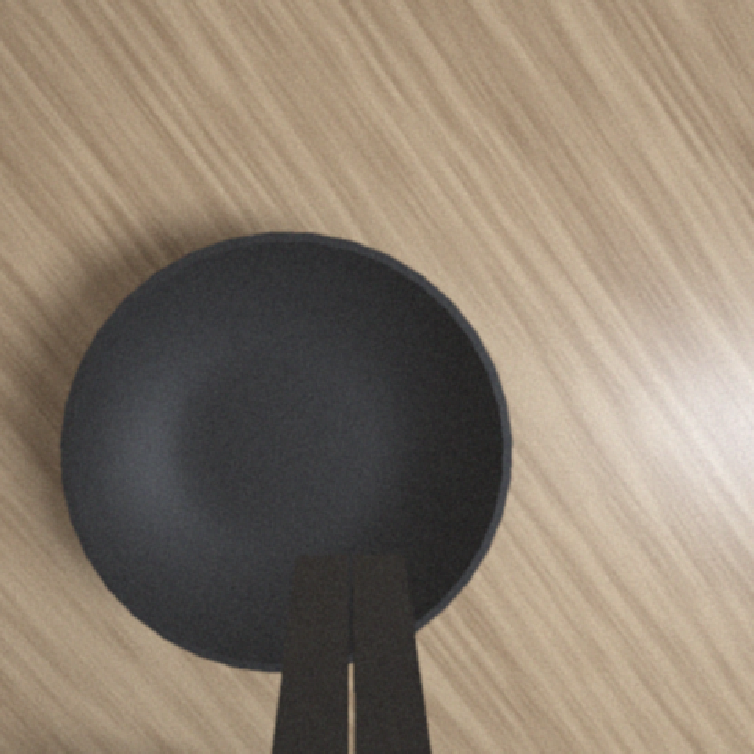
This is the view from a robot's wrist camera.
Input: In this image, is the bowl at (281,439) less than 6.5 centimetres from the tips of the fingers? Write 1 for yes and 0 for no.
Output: 0
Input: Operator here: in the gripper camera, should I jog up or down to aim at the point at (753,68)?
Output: Up
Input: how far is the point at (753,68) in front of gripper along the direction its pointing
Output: 15.6 centimetres
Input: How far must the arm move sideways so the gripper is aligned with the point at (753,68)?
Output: 14.4 centimetres right
